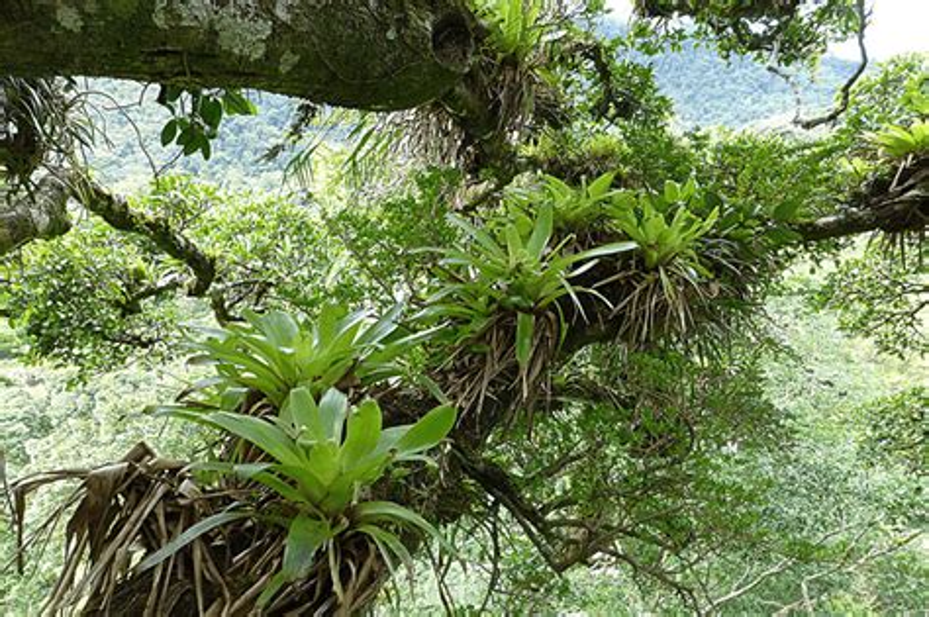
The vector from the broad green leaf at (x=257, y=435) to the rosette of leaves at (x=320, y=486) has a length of 0.14 m.
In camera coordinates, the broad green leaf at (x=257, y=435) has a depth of 1.64 m.
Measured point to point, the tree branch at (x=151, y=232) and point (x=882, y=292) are 2.70 m apart.
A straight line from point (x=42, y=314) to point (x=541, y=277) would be 2.07 m long.
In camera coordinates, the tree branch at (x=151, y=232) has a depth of 3.41 m.
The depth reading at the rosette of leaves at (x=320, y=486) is 1.65 m.
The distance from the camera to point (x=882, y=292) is 3.59 m.
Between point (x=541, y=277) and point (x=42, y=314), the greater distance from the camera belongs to point (x=42, y=314).
